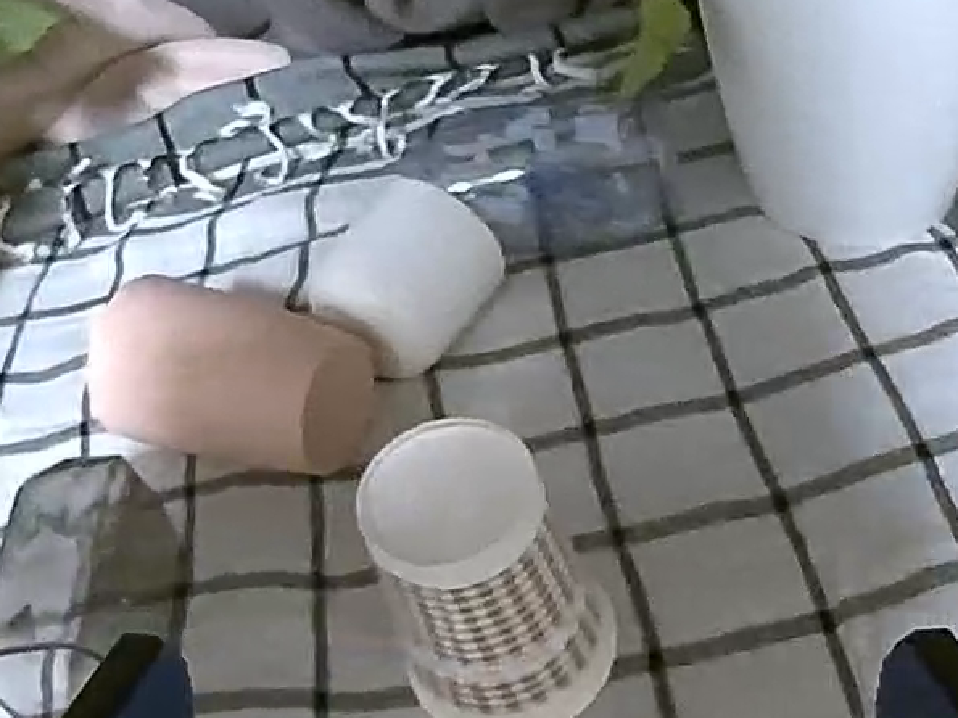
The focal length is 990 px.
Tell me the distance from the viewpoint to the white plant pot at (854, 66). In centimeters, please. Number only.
34.8
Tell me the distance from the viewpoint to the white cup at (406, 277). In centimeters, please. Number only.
39.1
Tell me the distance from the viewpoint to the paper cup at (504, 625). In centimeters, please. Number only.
26.5
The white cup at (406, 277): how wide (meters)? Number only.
0.063
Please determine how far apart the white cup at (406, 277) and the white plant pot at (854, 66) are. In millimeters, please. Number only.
193
